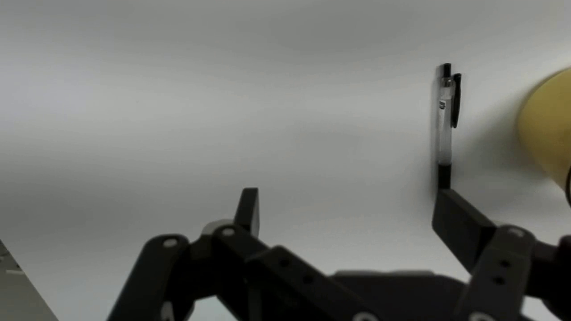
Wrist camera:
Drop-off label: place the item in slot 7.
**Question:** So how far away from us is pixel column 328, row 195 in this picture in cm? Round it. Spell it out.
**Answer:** thirty-four centimetres

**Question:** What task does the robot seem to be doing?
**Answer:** Picking something up

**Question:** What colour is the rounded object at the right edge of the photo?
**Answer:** The rounded object is yellow.

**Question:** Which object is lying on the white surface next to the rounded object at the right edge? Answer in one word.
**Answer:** Pen

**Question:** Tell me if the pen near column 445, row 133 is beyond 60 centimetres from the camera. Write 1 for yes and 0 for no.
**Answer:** 0

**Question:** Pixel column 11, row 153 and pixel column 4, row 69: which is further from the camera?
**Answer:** pixel column 11, row 153

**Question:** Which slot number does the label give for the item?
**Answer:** The label gives slot 7.

